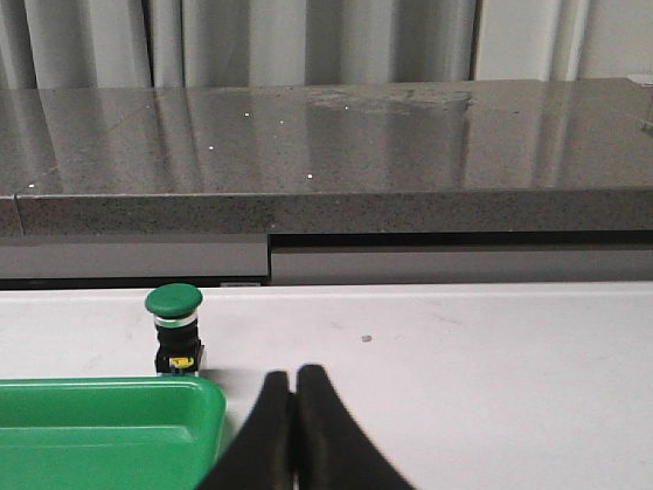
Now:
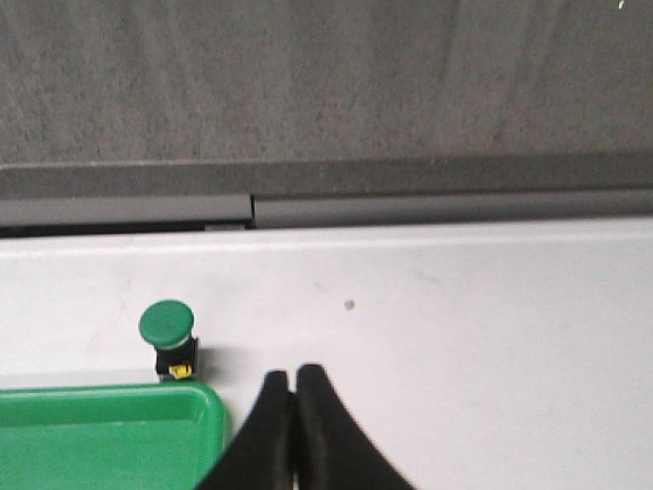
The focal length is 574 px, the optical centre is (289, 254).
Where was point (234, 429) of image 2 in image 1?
[234, 431]
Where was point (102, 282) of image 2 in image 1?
[112, 318]
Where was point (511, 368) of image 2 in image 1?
[549, 392]
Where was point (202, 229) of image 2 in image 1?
[218, 286]
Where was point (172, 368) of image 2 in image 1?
[173, 359]
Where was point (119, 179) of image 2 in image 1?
[144, 212]
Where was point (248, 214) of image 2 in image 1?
[264, 272]
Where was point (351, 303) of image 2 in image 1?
[368, 337]
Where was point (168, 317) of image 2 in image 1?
[175, 291]
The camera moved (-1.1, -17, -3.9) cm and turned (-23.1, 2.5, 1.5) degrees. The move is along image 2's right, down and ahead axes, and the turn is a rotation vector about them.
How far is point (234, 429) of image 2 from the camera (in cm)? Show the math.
Match in image 1: (234, 431)
Lens distortion: small
Corrected for the turn = (234, 431) rotated by (23.1, -2.5, -1.5) degrees = (212, 196)
Shift in y = 196 - 429 = -233 px
Pixels from centre = 196 - 254 = -58 px
Depth = (focal length * move down - pixels from centre * move ahead) / shift = (574 * (-17) - (-58) * (-3.9)) / (-233) = (-9758 - 226.2) / (-233) = -9984.2 / (-233) = 42.9 cm
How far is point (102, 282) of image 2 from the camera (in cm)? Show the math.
Match in image 1: (112, 318)
Lens distortion: small
Corrected for the turn = (112, 318) rotated by (23.1, -2.5, -1.5) degrees = (76, 86)
Shift in y = 86 - 282 = -196 px
Pixels from centre = 86 - 254 = -168 px
Depth = (focal length * move down - pixels from centre * move ahead) / shift = (574 * (-17) - (-168) * (-3.9)) / (-196) = (-9758 - 655.2) / (-196) = -10413.2 / (-196) = 53.1 cm
